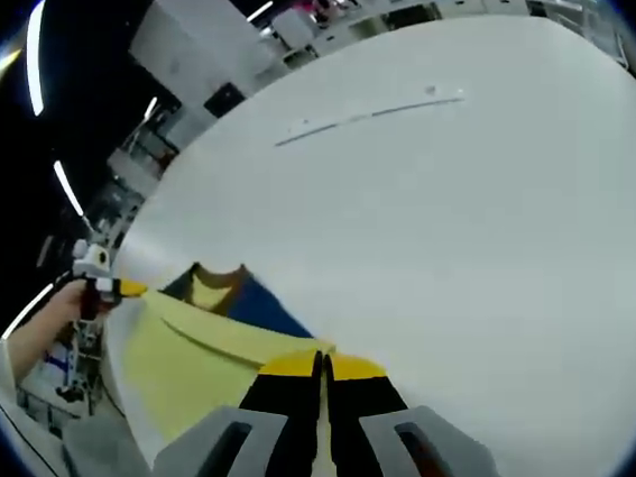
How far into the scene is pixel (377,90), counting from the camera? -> That's 12 inches.
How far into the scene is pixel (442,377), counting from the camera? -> That's 4 inches.
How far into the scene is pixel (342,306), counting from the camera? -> That's 6 inches.
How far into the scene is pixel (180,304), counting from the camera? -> That's 9 inches.
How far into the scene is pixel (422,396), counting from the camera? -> That's 4 inches.
